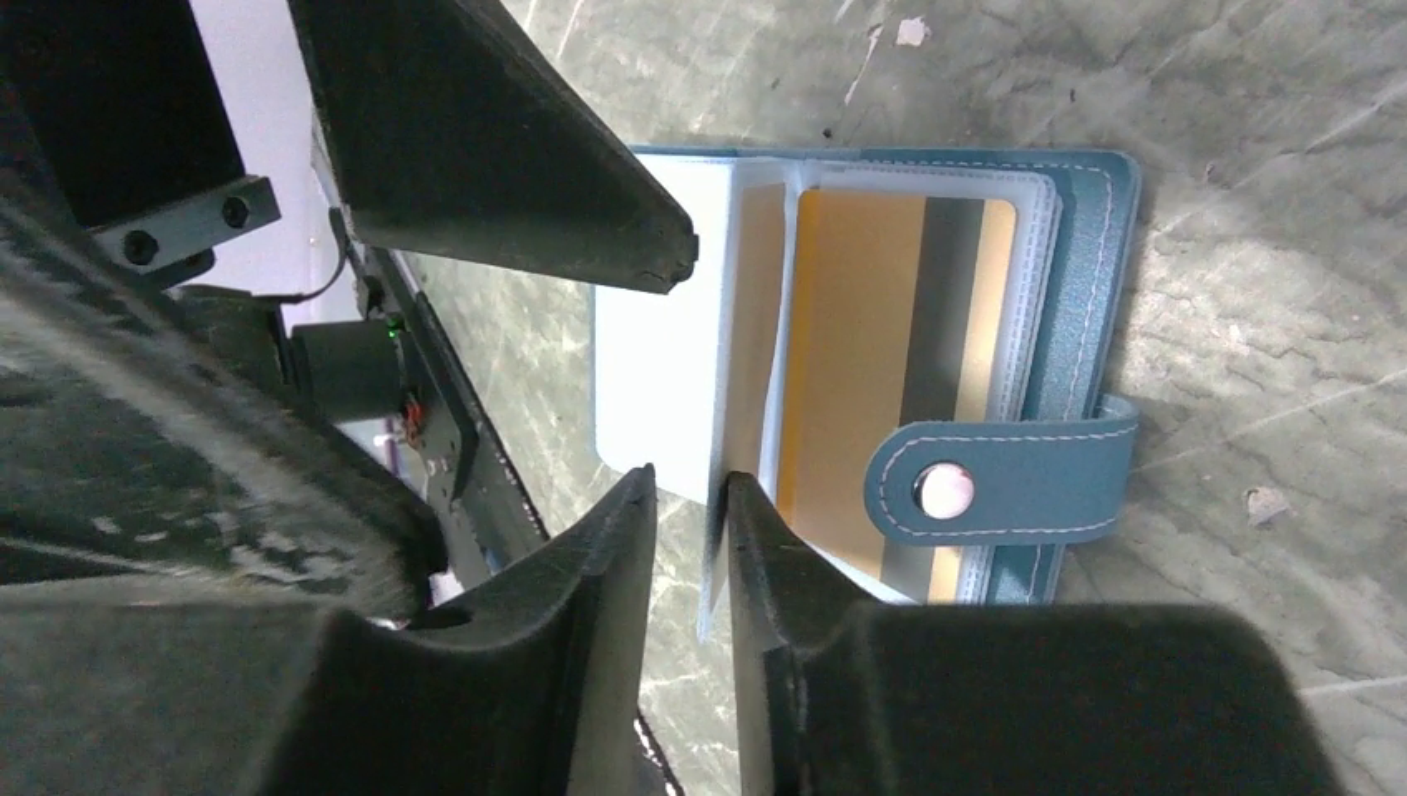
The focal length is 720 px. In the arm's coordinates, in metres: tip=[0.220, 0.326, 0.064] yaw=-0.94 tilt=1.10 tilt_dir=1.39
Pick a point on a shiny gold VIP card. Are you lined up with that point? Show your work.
Shiny gold VIP card: pixel (901, 252)
Going straight down, the gripper lands at: (816, 458)
Error right in the picture ≈ 0.021 m
Error up in the picture ≈ 0.048 m
Picture right, in the arm's axes = (cos(yaw), sin(yaw)) = (cos(-0.94), sin(-0.94)) = (0.590, -0.808)
Picture up, in the arm's axes = (-sin(yaw), cos(yaw)) = (0.808, 0.590)
Move = error right × picture right + error up × picture up = 0.021 × (0.590, -0.808) + 0.048 × (0.808, 0.590) = (0.051, 0.011) m
Target = tip + move = (0.220, 0.326) + (0.051, 0.011) = (0.271, 0.337) m
Length of the move = √(0.051² + 0.011²) = 0.052 m
Lined up (within 0.02 m)? 0.052 ≥ 0.02, so no
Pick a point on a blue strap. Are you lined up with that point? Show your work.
Blue strap: pixel (1047, 468)
Going straight down, the gripper lands at: (816, 458)
Error right in the picture ≈ 0.057 m
Error up in the picture ≈ 0.010 m
Picture right, in the arm's axes = (cos(yaw), sin(yaw)) = (cos(-0.94), sin(-0.94)) = (0.590, -0.808)
Picture up, in the arm's axes = (-sin(yaw), cos(yaw)) = (0.808, 0.590)
Move = error right × picture right + error up × picture up = 0.057 × (0.590, -0.808) + 0.010 × (0.808, 0.590) = (0.042, -0.040) m
Target = tip + move = (0.220, 0.326) + (0.042, -0.040) = (0.262, 0.286) m
Length of the move = √(0.042² + (-0.040)²) = 0.058 m
Lined up (within 0.02 m)? 0.058 ≥ 0.02, so no
